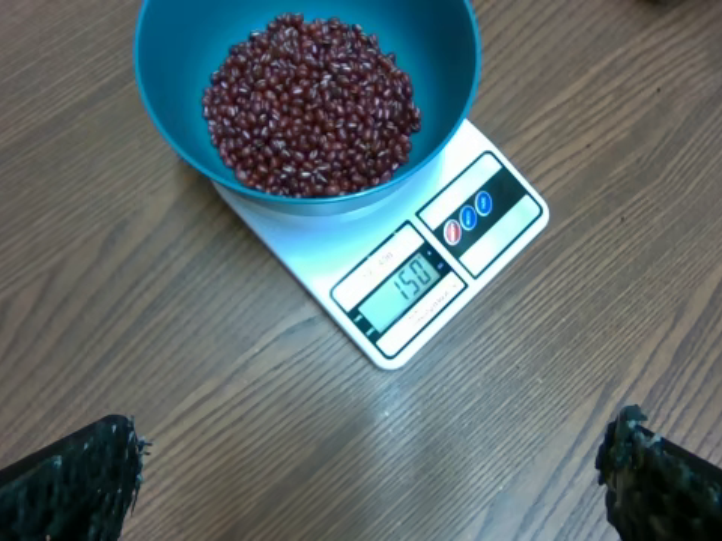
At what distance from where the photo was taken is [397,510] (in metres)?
0.28

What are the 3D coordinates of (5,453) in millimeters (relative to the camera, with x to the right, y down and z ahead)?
(-201, 104, 281)

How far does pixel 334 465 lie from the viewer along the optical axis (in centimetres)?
28.5

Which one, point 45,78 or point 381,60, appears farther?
point 45,78

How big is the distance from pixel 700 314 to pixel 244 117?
316mm

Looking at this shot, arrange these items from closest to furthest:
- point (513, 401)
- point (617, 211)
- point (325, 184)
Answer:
1. point (325, 184)
2. point (513, 401)
3. point (617, 211)

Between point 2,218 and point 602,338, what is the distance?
0.39 m

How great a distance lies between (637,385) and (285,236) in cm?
24.0

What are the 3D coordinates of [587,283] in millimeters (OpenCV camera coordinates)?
(150, 8, 317)

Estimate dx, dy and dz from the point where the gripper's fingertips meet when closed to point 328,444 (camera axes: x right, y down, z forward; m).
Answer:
(-0.021, 0.068, 0.193)

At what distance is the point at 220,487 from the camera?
11.02 inches

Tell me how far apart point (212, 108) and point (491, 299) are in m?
0.20

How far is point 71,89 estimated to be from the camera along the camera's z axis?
1.115 feet

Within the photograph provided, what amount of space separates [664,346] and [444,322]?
5.86 inches

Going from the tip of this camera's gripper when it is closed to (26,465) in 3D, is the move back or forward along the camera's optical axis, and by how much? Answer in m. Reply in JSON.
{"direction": "back", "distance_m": 0.022}

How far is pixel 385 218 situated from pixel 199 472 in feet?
0.60

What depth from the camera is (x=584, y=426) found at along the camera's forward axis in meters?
0.29

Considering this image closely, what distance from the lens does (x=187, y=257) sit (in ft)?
1.03

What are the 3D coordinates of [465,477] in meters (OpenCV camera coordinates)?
(0.062, 0.122, 0.286)

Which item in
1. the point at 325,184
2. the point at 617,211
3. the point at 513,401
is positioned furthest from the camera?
the point at 617,211

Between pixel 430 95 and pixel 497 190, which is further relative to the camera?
pixel 497 190

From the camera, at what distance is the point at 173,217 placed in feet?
1.05

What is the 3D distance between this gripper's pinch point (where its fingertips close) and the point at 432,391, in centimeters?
21.0

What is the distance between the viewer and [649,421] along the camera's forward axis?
296 millimetres

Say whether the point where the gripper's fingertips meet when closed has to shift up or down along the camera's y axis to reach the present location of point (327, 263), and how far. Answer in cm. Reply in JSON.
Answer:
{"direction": "up", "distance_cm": 3.8}

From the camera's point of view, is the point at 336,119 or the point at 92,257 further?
the point at 92,257

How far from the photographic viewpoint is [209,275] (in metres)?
0.31
